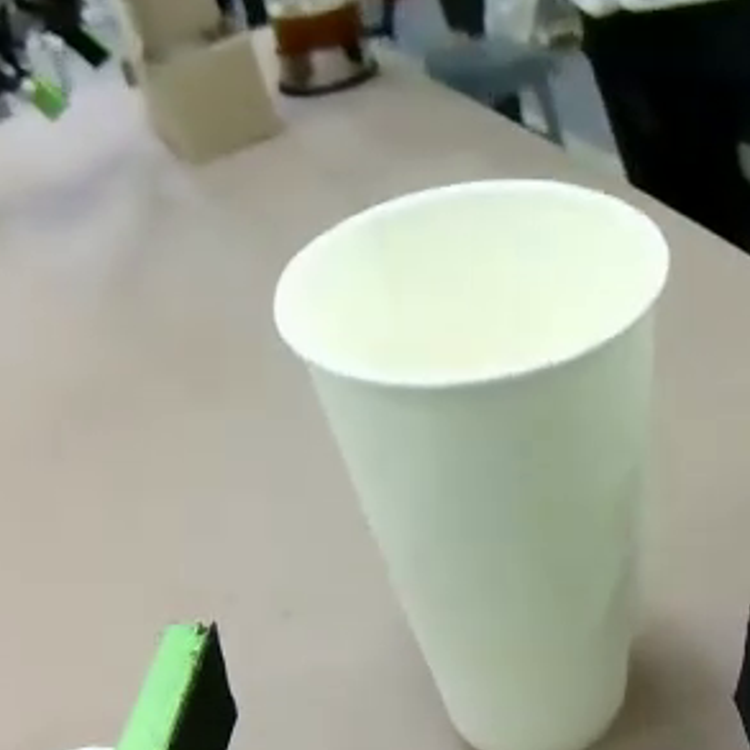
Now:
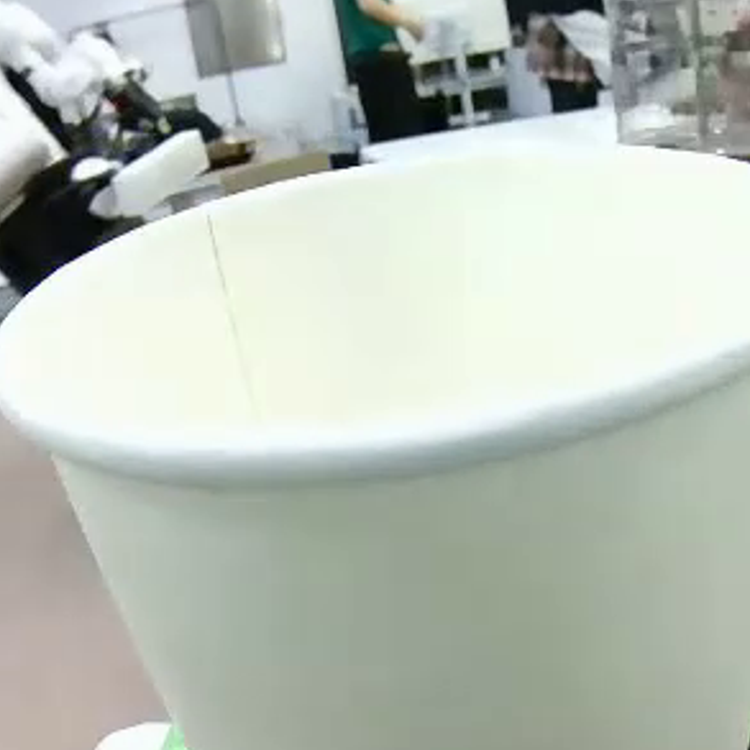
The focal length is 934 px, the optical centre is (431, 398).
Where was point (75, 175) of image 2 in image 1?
out of view
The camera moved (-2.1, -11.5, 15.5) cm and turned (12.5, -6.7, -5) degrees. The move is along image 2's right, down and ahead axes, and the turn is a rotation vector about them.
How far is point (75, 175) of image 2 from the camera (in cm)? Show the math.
Same point in image 1: out of view, so can't triangulate
Depth ≈ 50.7 cm
